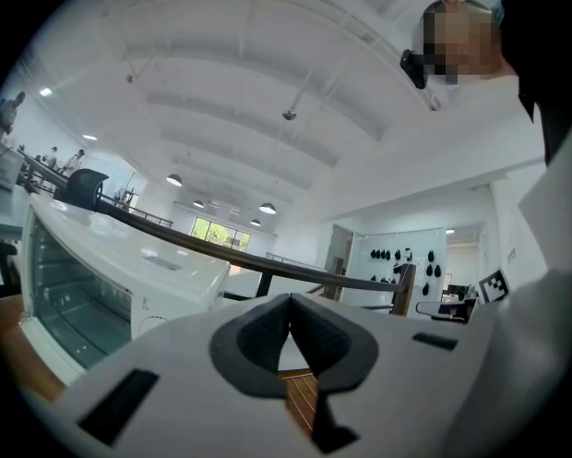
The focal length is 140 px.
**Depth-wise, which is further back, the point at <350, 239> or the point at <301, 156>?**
The point at <350, 239> is further.

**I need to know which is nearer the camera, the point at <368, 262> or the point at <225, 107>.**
The nearer one is the point at <225, 107>.

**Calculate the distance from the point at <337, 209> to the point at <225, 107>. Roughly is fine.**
Roughly 3.4 meters in a straight line.

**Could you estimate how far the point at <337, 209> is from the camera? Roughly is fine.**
About 2.9 meters.

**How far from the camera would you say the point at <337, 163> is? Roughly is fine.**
The camera is 3.4 meters from the point at <337, 163>.

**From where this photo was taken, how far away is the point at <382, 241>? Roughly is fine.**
Estimated at 3.6 meters.

